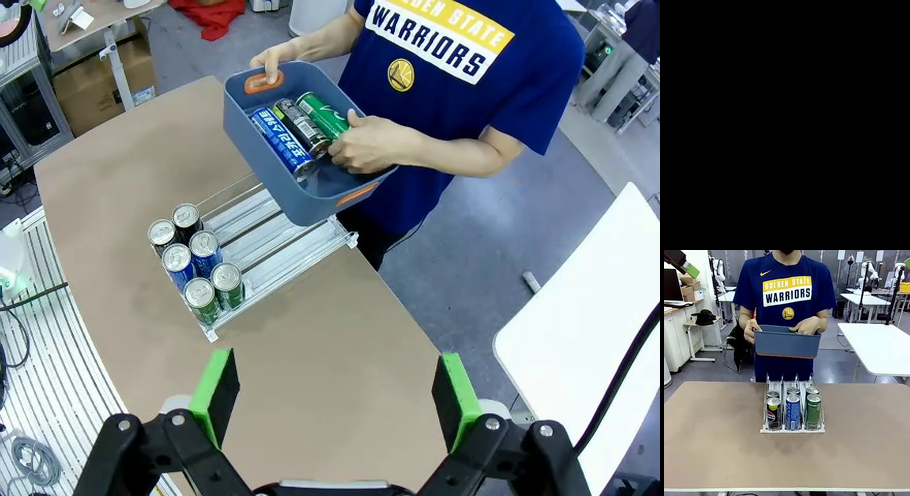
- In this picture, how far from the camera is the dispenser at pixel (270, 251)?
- 785 millimetres
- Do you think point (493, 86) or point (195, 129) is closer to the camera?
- Point (493, 86)
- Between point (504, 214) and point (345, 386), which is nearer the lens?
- Point (345, 386)
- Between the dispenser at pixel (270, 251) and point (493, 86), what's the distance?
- 545 millimetres
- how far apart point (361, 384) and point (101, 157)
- 835 millimetres
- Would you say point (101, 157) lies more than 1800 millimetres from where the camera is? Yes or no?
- No
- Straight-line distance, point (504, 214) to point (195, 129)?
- 1888 millimetres
